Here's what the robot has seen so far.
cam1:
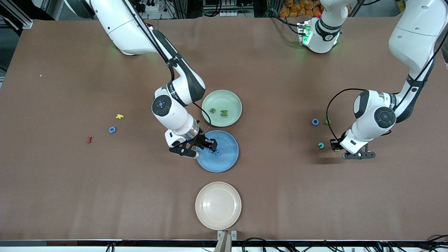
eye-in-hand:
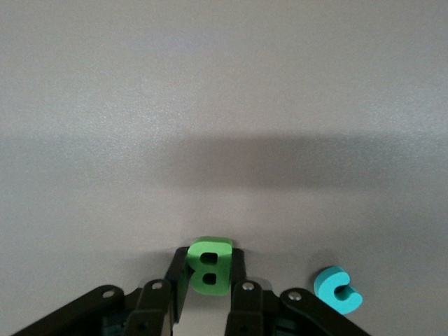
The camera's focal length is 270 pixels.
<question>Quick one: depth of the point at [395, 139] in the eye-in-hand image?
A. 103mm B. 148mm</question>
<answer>B</answer>
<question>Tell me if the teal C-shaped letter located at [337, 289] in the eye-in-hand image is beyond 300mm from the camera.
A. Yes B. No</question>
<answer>B</answer>
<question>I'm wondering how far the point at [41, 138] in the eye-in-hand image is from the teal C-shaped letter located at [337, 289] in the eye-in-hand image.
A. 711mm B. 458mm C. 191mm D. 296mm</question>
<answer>C</answer>
